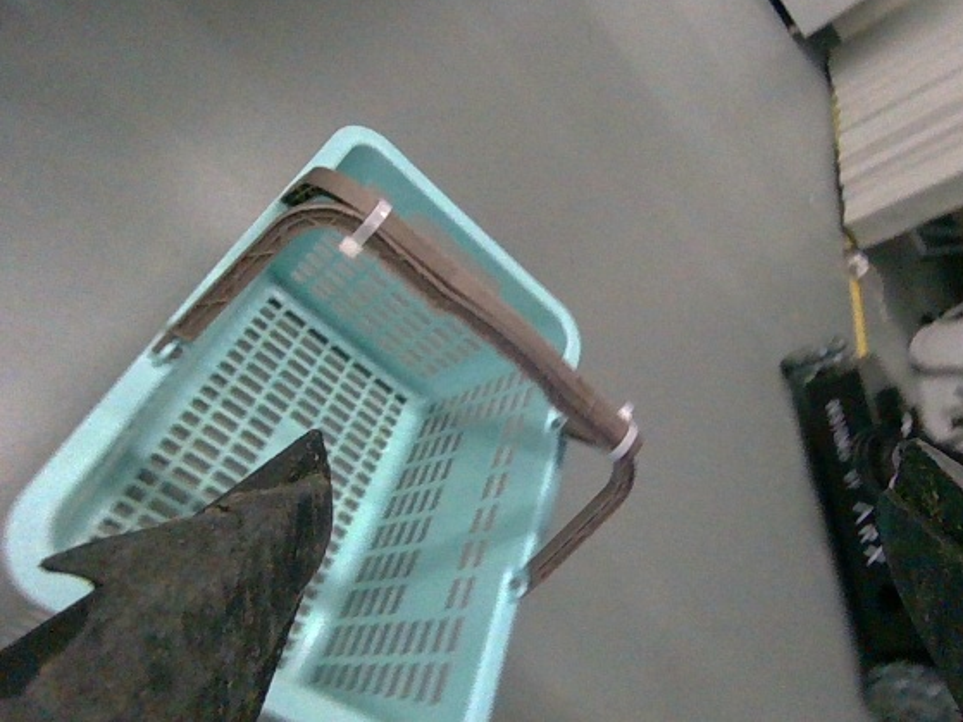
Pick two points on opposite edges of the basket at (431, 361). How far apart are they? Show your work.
True size ≈ 30.0 cm
Opposite edges: (165, 333), (509, 628)
Size in pixels = √((509 − 165)² + (628 − 333)²) = 453 px
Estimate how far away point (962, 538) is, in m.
0.085
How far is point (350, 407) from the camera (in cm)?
67.0
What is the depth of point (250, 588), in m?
0.079
